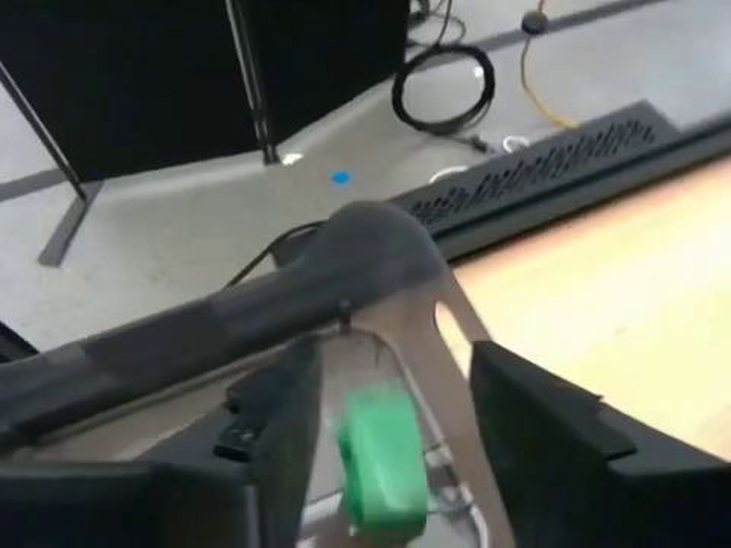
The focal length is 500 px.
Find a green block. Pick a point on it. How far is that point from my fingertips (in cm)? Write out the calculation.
Where the fingertips would meet: at (402, 366), depth ≈ 11.0 cm
Green block: at (378, 455), depth ≈ 13.7 cm
Ahead = object depth − fingertip depth = 13.7 − 11.0 = 2.7 cm
Right of the fingertips ≈ -0.4 cm
Down from the fingertips ≈ 3.0 cm
Distance = √(ahead² + right² + down²) = √(2.7² + (-0.4)² + 3.0²) = 4.1 cm
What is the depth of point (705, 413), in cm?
21.8
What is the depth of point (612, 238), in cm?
26.5
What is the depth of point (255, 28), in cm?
111.5
